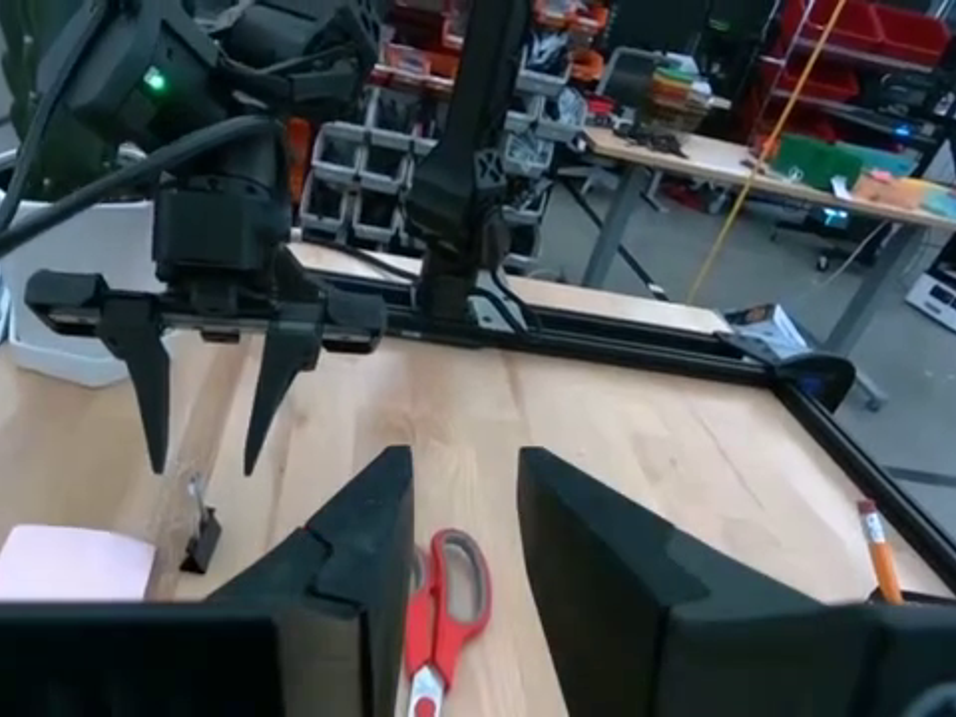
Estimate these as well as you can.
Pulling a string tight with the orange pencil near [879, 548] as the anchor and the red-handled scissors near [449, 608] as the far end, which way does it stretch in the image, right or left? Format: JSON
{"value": "left"}
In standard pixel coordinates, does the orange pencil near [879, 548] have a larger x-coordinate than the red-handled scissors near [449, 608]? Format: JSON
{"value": "yes"}
